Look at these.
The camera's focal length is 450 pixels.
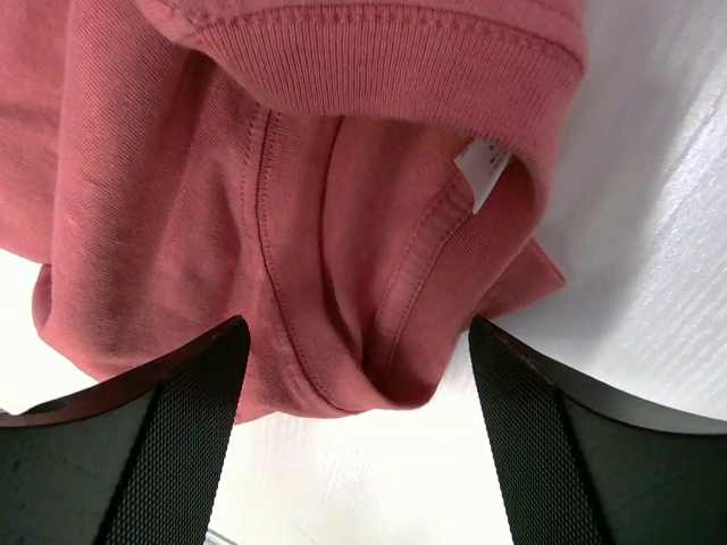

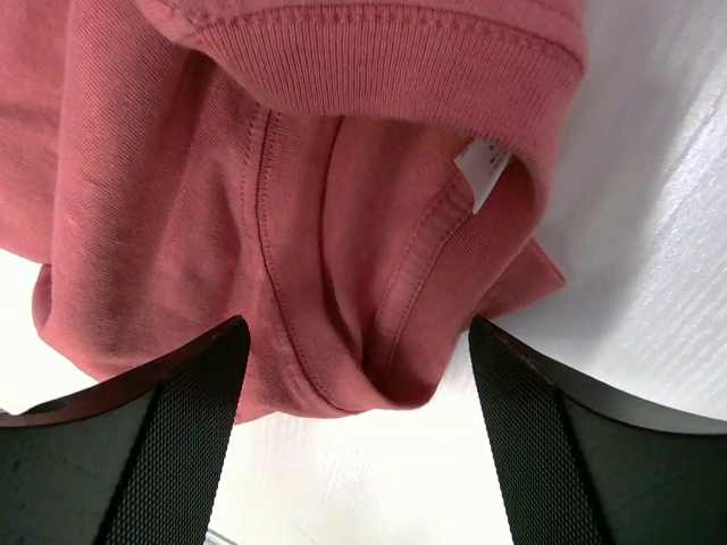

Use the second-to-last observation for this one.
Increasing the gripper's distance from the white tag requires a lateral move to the left.
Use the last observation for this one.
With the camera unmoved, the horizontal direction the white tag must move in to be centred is left.
